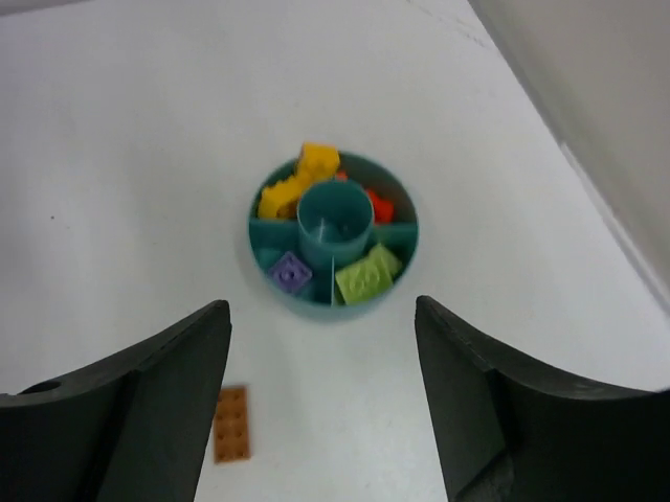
Taking rightward in the camera view as positive, is the sideways position of the small brown brick seen at [231, 424] minus that of the gripper negative or positive?
Options: negative | positive
negative

Treating the image as a 2D array with row 0 at the bottom, is the small brown brick seen at [231, 424] in a lower-numbered row than the purple brick seen at [289, 272]?
Options: yes | no
yes

In a top-to-bottom list of what's in the photo, would the purple brick seen at [289, 272] be placed after the small brown brick seen at [231, 424]?
Options: yes | no
no

